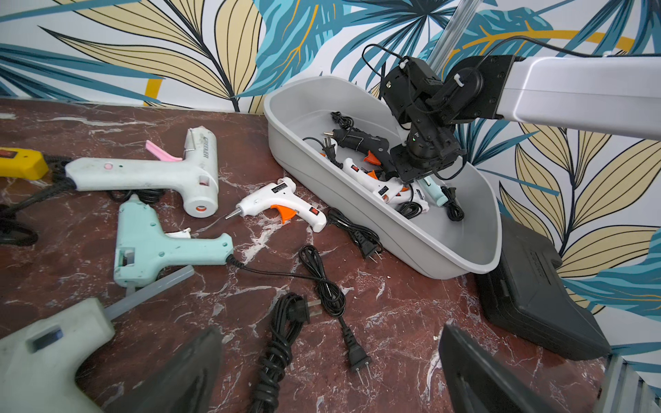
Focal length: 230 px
The pale green glue gun at (145, 251): how far in front of the fingers, along the direction the hand points? In inches, please. Round it.
approx. 5 in

Exercise: find the lateral displacement from the fingertips to the light grey storage box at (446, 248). In inches, please. Round it.
6 in right

how far do I still have to push forward to be even with the white glue gun at (189, 175)
In inches, please. Round it.
approx. 9 in

In the approach direction, what's the distance between the fingertips and the light grey storage box? In inches, please. Round it.
approx. 8 in

what's the side-to-side gap from the fingers to the pale green glue gun at (145, 251)
In inches, please. Round it.
8 in left

